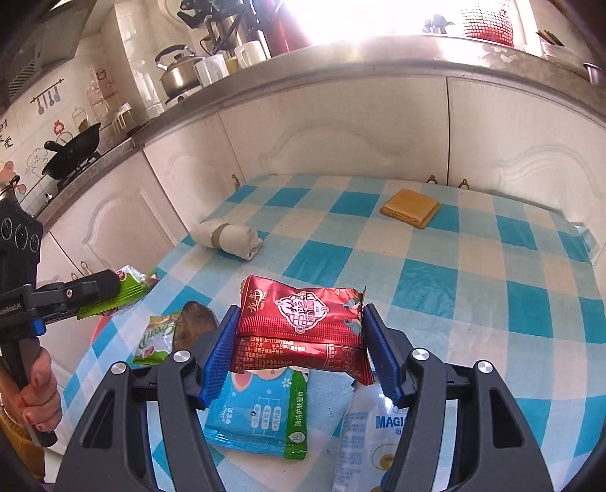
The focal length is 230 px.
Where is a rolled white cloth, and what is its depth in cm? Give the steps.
Position in the image: (231, 235)
Edges: (222, 251), (231, 224)
Span in the image = √((231 − 222)² + (251 − 224)²) = 28 px
True span ≈ 3.4 cm
Distance from the camera = focal length × true span ÷ span in the image = 230 × 3.4 ÷ 28 = 27.9 cm
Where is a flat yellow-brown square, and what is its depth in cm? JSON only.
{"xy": [411, 208], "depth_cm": 25.6}
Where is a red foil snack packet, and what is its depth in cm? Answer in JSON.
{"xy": [303, 318], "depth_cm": 10.6}
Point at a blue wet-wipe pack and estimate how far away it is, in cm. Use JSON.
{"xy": [261, 413], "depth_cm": 12.7}
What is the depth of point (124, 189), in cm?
56.6
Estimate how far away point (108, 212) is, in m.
0.531
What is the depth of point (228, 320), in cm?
9.9
